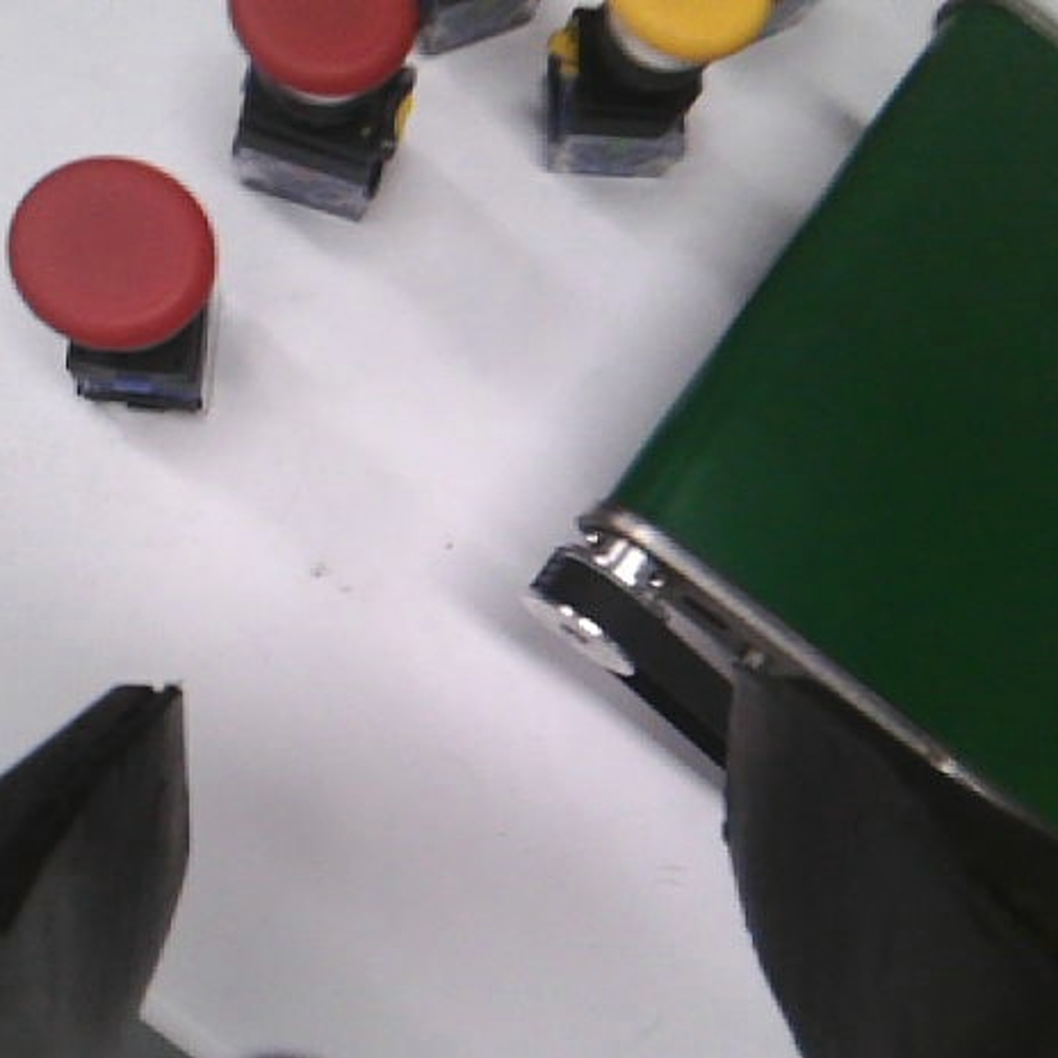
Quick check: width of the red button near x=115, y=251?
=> 3.7 cm
